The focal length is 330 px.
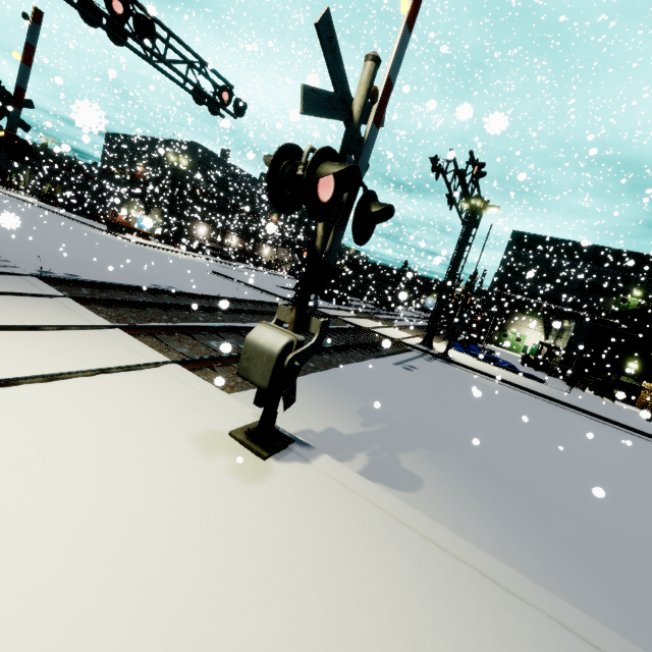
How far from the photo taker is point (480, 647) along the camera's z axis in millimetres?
2678

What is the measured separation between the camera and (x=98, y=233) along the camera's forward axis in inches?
1252

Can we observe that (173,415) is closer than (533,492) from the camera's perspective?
Yes

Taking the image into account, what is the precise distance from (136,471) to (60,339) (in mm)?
4009

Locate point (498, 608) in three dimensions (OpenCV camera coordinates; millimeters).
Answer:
(1641, 2686, 3098)

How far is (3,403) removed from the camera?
3818 millimetres

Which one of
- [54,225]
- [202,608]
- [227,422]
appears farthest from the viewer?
[54,225]

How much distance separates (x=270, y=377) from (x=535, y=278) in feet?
154

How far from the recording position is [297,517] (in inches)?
136

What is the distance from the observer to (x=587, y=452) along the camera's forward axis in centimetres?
978

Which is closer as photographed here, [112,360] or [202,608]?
[202,608]

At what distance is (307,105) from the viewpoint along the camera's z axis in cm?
339

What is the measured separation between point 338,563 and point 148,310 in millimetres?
9504

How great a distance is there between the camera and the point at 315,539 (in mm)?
3246

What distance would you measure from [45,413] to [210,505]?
2378 millimetres

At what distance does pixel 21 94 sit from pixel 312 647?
15236 mm

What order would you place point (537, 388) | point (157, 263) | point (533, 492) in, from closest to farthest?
point (533, 492), point (537, 388), point (157, 263)

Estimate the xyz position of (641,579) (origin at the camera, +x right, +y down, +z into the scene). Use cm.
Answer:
(449, 360, 464)

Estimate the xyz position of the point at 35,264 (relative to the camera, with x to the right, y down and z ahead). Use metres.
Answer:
(-10.80, -2.29, 12.11)

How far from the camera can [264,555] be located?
2904 mm

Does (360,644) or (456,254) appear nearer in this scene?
(360,644)

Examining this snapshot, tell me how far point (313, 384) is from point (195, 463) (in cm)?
477

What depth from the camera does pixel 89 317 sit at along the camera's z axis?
7453 mm
